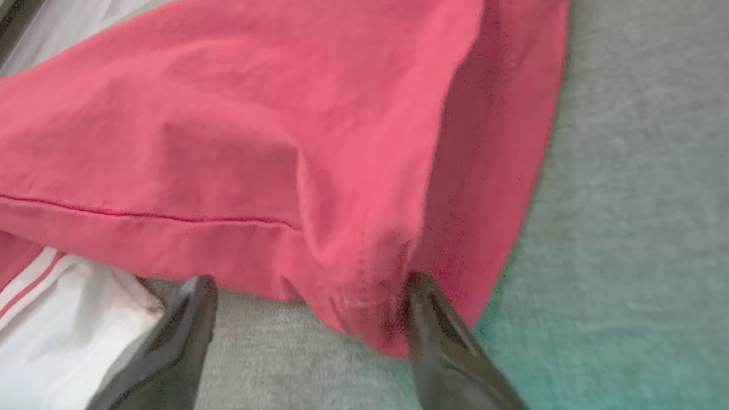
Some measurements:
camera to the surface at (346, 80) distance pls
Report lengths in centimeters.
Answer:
13.8
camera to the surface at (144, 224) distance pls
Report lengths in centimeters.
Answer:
13.4
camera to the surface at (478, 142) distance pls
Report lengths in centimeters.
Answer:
13.1
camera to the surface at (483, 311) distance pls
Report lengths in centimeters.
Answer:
11.2
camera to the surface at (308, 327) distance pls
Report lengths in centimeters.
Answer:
12.6
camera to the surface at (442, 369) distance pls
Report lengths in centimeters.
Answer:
8.2
